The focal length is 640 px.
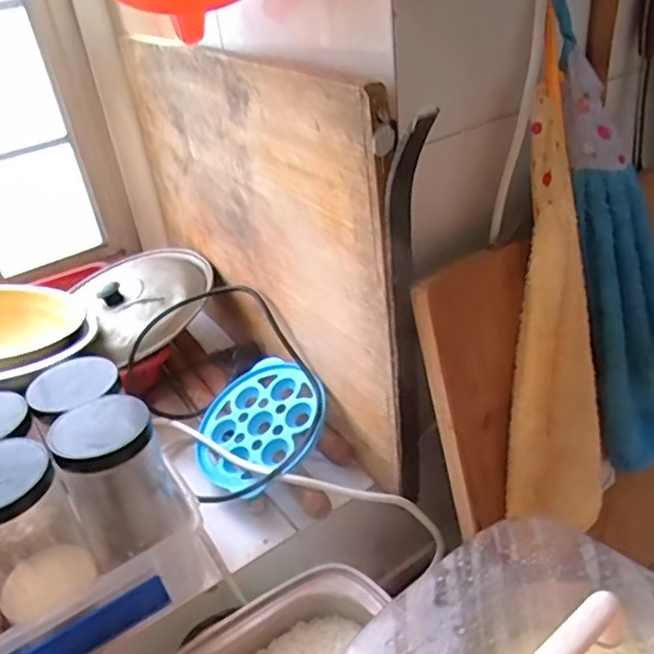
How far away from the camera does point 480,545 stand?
1.437 feet

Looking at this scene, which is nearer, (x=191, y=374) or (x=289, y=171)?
(x=289, y=171)

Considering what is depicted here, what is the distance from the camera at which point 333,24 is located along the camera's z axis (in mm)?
520

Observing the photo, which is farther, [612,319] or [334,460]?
[334,460]

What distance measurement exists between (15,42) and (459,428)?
719 mm

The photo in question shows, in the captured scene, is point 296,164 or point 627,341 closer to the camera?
point 296,164

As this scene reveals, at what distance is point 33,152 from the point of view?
0.86 metres

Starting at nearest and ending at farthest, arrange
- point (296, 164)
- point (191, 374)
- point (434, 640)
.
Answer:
point (434, 640) → point (296, 164) → point (191, 374)

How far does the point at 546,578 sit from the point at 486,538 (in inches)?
1.94

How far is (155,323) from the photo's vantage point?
2.415ft

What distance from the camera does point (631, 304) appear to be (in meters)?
0.58

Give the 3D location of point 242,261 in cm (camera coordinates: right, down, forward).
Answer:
(-9.7, -7.4, 72.7)

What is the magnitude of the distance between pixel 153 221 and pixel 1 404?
20.37 inches

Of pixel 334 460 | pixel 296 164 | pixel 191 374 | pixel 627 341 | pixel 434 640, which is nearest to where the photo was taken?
pixel 434 640

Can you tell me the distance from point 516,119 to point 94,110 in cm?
60.7

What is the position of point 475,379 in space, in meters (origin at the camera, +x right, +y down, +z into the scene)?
(0.123, 0.044, 0.528)

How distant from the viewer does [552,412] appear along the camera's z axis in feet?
1.79

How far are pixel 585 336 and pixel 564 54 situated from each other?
0.776 feet

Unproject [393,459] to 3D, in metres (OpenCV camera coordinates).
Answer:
(0.061, 0.123, 0.589)

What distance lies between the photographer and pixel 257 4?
1.833 ft

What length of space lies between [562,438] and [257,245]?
14.03 inches

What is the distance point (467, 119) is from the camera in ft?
1.71

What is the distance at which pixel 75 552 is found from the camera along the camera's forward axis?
0.51 m
